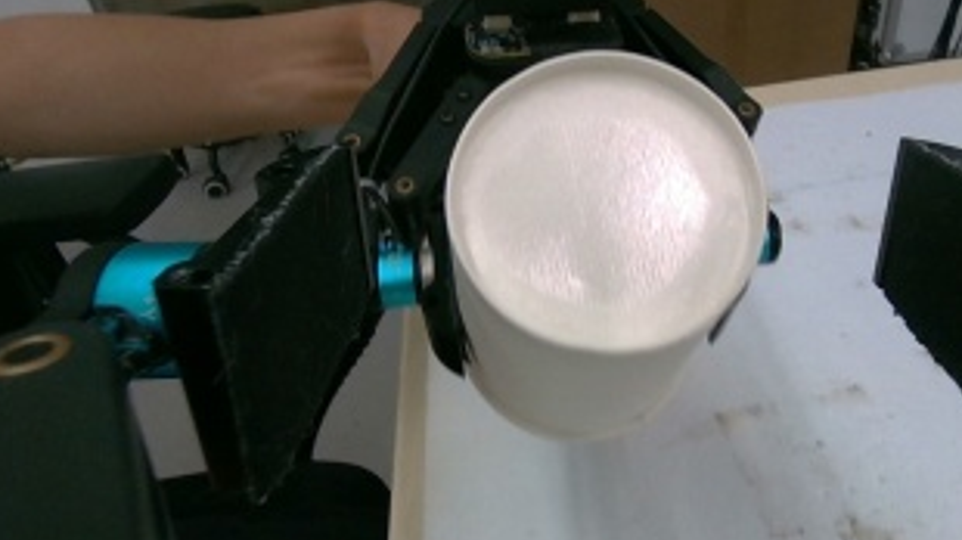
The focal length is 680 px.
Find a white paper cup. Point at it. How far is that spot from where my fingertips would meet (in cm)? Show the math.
Where the fingertips would meet: pixel (624, 255), depth ≈ 11.2 cm
White paper cup: pixel (606, 200), depth ≈ 11.3 cm
Ahead = object depth - fingertip depth = 11.3 - 11.2 = 0.1 cm
Right of the fingertips ≈ -0.3 cm
Down from the fingertips ≈ -0.9 cm
Total distance = √(ahead² + right² + down²) = √(0.1² + (-0.3)² + (-0.9)²) = 1.0 cm
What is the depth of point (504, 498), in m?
0.297
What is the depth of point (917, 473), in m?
0.288
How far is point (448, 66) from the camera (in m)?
0.210
